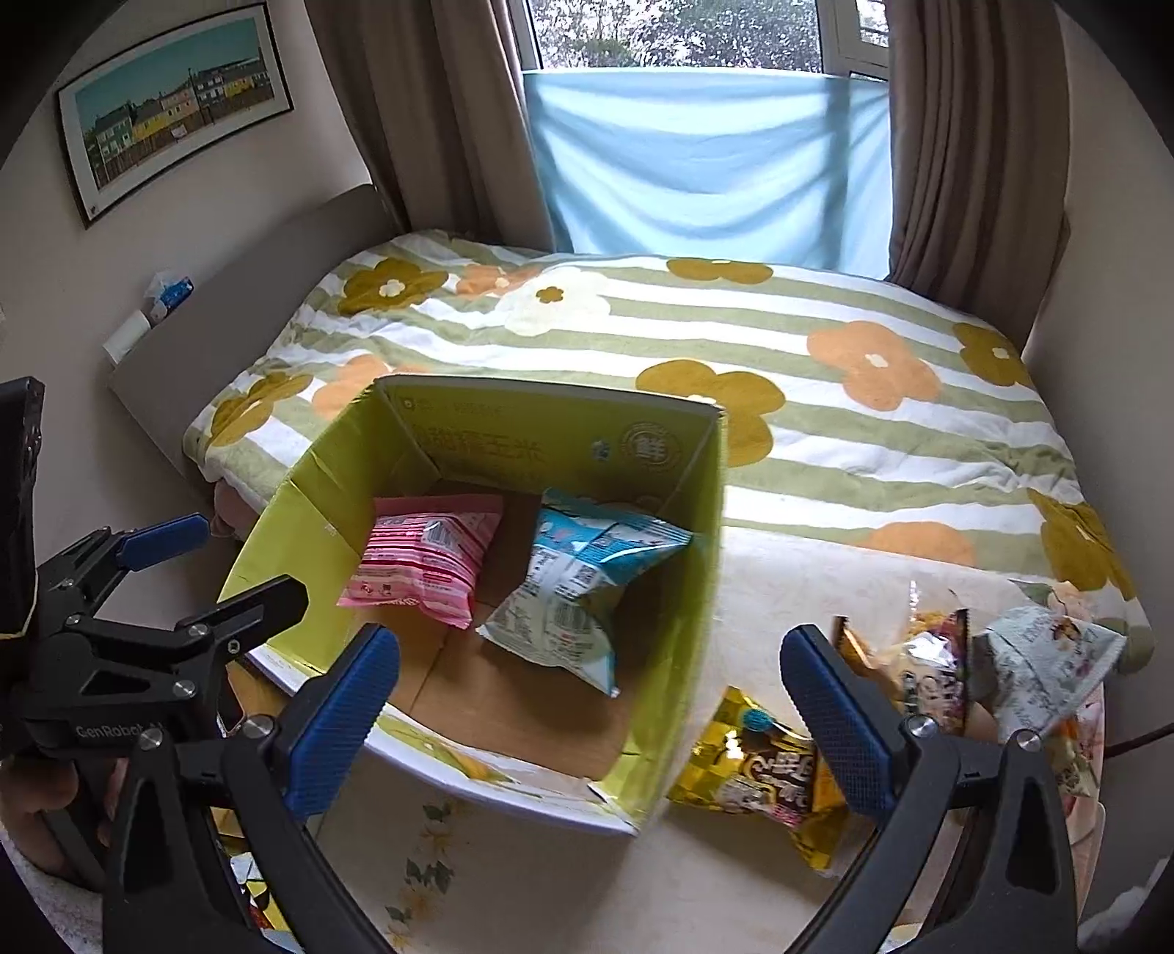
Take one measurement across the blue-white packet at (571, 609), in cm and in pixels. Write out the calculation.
True size ≈ 12.1 cm
Opposite edges: (546, 665), (619, 508)
Size in the image = sqrt((619 - 546)^2 + (665 - 508)^2) = 173 px
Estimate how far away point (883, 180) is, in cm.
84.1
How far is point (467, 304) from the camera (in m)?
1.050
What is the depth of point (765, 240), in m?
1.166
